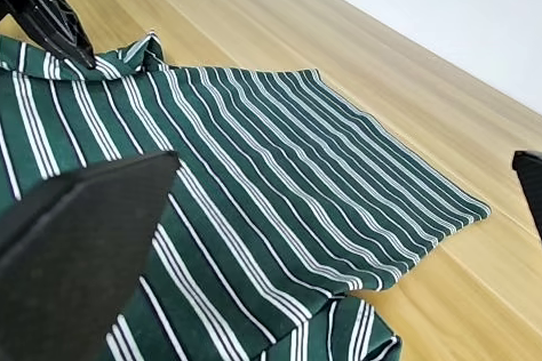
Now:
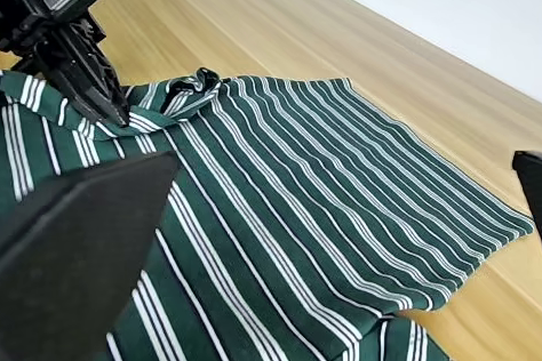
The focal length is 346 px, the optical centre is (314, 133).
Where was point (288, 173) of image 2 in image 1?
[249, 162]
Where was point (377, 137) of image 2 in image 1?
[343, 128]
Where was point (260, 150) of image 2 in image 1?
[221, 139]
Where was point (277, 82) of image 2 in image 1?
[242, 73]
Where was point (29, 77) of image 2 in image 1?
moved
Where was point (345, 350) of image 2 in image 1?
[295, 328]
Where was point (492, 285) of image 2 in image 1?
[443, 265]
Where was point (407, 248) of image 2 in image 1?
[364, 233]
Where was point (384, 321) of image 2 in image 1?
[334, 301]
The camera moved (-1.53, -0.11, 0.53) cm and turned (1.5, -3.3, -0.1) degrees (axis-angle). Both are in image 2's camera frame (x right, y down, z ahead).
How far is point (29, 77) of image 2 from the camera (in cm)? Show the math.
Same point in image 1: it moved, so can't triangulate
Estimated depth ~ 23.9 cm
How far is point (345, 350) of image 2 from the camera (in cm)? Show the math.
Same point in image 1: (295, 328)
Lens distortion: small
Corrected for the turn = (295, 328) rotated by (-1.5, 3.3, 0.1) degrees = (314, 340)
Parallax in x = 314 - 345 = -31 px
Pixels from centre = 314 - 314 = 0 px
Depth = (focal length * move right - pixels from centre * move ahead) / parallax = (346 * (-1.53) - 0 * 0.53) / (-31) = (-529.38 - 0) / (-31) = -529.38 / (-31) = 17.1 cm
